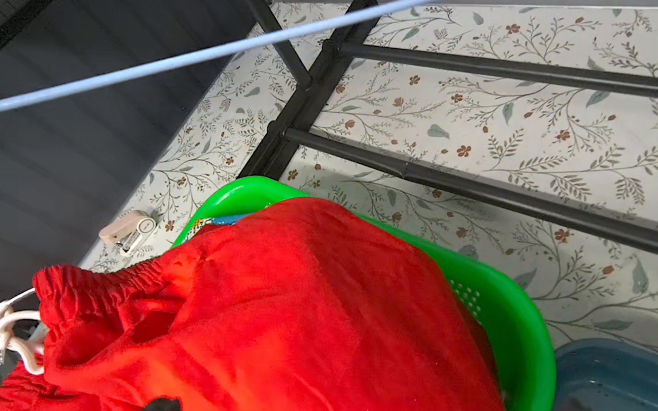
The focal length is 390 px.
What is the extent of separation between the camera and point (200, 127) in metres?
0.698

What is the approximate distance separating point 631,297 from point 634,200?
0.090 metres

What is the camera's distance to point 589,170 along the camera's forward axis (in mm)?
370

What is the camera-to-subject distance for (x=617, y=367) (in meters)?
0.260

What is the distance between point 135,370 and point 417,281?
0.154 metres

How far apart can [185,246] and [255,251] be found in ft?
0.168

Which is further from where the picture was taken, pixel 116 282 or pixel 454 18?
pixel 454 18

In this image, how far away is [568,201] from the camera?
0.365 meters

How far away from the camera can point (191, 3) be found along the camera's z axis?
76.3 centimetres

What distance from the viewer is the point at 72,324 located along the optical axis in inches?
9.53

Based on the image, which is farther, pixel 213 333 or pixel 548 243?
pixel 548 243

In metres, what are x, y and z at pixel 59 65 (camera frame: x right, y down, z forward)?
(-0.406, -0.200, 0.639)

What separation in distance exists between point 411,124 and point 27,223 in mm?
613

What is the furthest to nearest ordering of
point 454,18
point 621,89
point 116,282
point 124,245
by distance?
point 124,245 > point 454,18 > point 621,89 > point 116,282

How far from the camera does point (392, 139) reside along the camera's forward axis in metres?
0.503

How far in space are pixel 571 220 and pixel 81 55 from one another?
72.7 centimetres

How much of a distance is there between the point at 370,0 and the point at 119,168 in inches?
20.56

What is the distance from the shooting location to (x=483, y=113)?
1.500 ft

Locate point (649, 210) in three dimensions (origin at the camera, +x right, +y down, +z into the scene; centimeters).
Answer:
(29.8, 0.4, 32.9)

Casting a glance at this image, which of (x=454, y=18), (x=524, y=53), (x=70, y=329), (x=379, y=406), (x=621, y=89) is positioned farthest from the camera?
(x=454, y=18)

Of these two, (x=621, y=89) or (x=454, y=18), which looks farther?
(x=454, y=18)

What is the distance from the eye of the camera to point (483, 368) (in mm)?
203

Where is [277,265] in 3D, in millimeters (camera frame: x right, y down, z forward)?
(-28, 31, 221)
